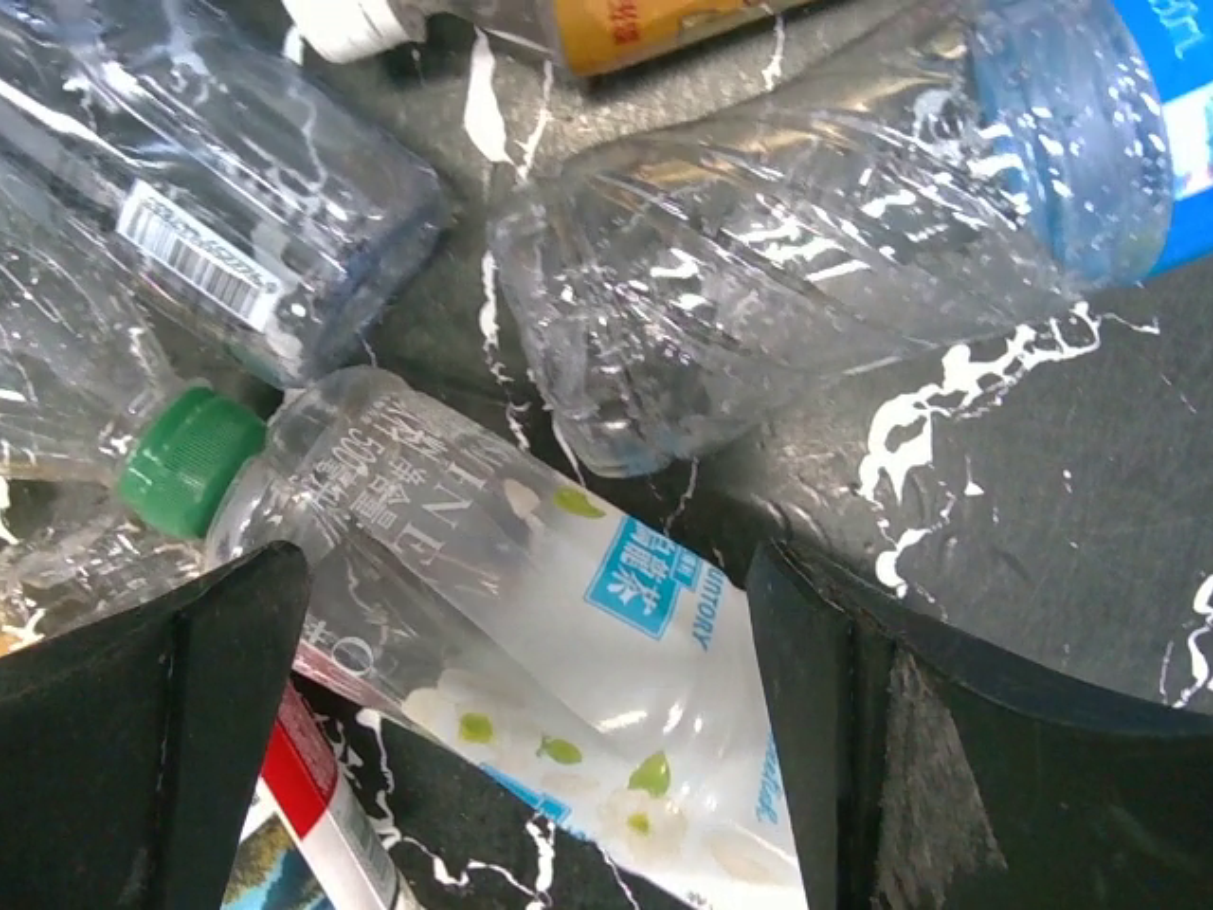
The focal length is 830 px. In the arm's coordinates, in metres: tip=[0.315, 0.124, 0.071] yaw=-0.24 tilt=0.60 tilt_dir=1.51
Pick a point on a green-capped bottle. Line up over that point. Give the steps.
Green-capped bottle: at (21, 351)
Spot straight below the gripper: (535, 528)
Gap right in the image ≈ -0.105 m
Gap up in the image ≈ 0.033 m
Image right, in the arm's axes = (cos(yaw), sin(yaw)) = (cos(-0.24), sin(-0.24)) = (0.971, -0.238)
Image up, in the arm's axes = (-sin(yaw), cos(yaw)) = (0.238, 0.971)
Move = gap right · image right + gap up · image up = -0.105 · (0.971, -0.238) + 0.033 · (0.238, 0.971) = (-0.094, 0.057) m
New position = tip + move = (0.315, 0.124) + (-0.094, 0.057) = (0.221, 0.181) m
Length of the move = √((-0.094)² + 0.057²) = 0.110 m
Lined up before the move (within 0.02 m)? 0.110 ≥ 0.02, so no
